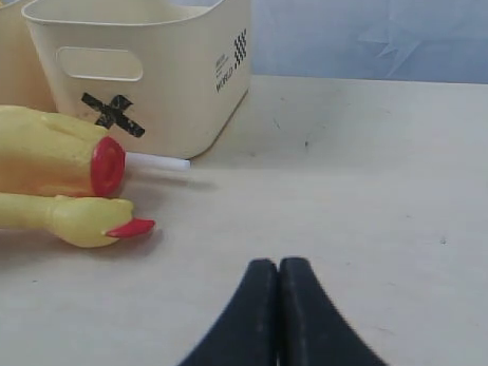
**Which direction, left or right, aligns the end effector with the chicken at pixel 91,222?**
left

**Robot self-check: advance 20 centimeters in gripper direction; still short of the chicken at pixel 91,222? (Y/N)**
Y

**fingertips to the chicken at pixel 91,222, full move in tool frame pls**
left 13.5 centimeters, then down 10.8 centimeters, then forward 24.6 centimeters

